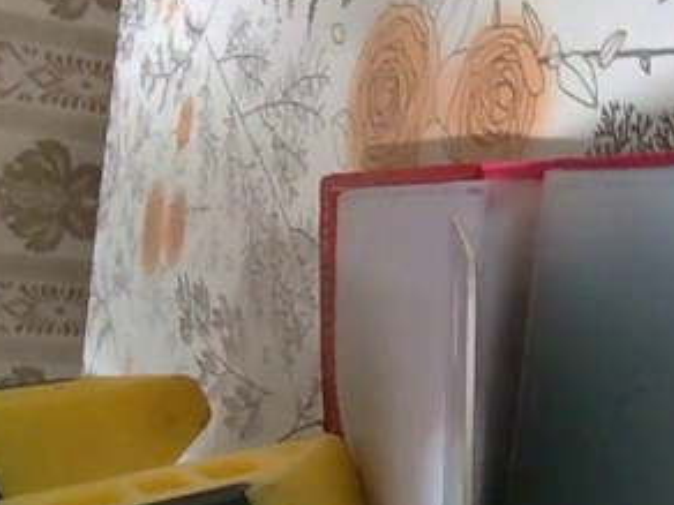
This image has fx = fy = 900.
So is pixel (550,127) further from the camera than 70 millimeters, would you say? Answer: Yes.
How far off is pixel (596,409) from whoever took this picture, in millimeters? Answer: Roughly 105 millimeters from the viewpoint.
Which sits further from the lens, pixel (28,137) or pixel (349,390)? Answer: Pixel (28,137) is the farther one.
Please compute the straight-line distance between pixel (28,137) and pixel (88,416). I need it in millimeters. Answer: Roughly 368 millimeters.
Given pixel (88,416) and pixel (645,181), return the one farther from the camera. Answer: The more distant is pixel (88,416).
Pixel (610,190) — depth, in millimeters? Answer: I'd estimate 105 millimeters.
